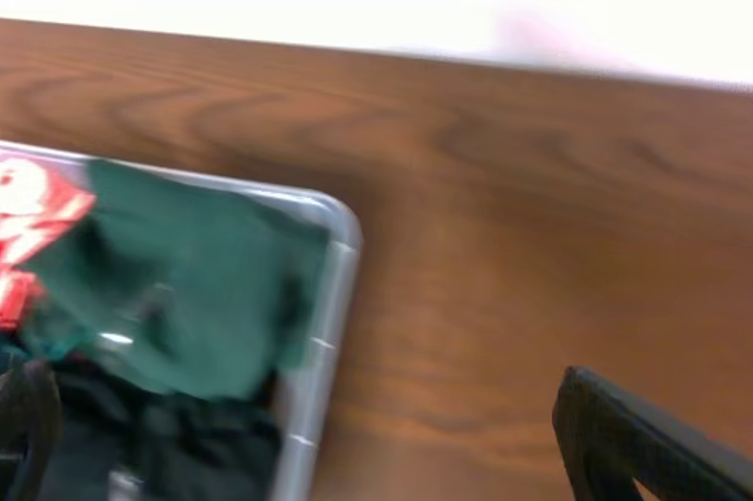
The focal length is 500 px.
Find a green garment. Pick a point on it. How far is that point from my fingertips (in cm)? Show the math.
Where the fingertips would meet: at (305, 404), depth: about 9.5 cm
Green garment: at (178, 276), depth: about 30.2 cm
Ahead = object depth - fingertip depth = 30.2 - 9.5 = 20.7 cm
Right of the fingertips: about -7.6 cm
Down from the fingertips: about -0.1 cm
Total distance = sqrt(ahead^2 + right^2 + down^2) = sqrt(20.7^2 + (-7.6)^2 + (-0.1)^2) = 22.1 cm
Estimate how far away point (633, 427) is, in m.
0.07
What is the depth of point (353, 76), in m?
0.50
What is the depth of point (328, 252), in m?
0.30
